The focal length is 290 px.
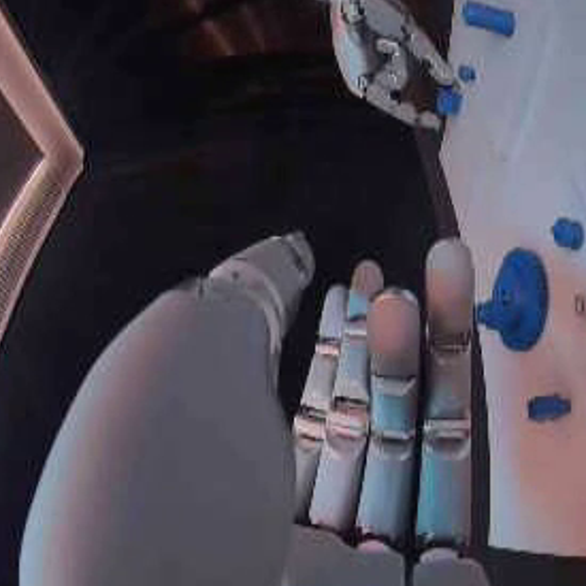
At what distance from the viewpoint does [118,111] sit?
1.23 metres

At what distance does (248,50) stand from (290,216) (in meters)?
0.73

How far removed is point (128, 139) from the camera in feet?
4.29

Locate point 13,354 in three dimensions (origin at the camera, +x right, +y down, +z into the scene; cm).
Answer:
(-122.6, 16.6, 88.0)

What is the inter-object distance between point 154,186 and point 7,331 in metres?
0.90

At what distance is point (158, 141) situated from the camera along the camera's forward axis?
1268 millimetres

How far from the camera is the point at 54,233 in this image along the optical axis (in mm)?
1120

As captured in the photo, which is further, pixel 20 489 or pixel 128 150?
pixel 128 150

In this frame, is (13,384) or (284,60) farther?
(284,60)

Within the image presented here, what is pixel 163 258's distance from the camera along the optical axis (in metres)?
1.01

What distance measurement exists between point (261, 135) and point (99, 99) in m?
0.84

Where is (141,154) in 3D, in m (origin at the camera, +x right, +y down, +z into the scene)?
(-0.709, -0.569, 1.249)

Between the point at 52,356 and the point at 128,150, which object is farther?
the point at 128,150

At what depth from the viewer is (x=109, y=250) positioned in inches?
41.39

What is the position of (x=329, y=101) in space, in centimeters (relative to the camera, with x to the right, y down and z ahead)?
(18.2, -71.5, 126.9)

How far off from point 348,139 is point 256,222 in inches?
19.44

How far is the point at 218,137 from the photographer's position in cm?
123.2

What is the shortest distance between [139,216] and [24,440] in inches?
35.23

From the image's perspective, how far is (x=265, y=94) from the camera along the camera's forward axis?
4.180 ft

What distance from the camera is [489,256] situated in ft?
0.85

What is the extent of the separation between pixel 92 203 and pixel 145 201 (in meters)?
0.33
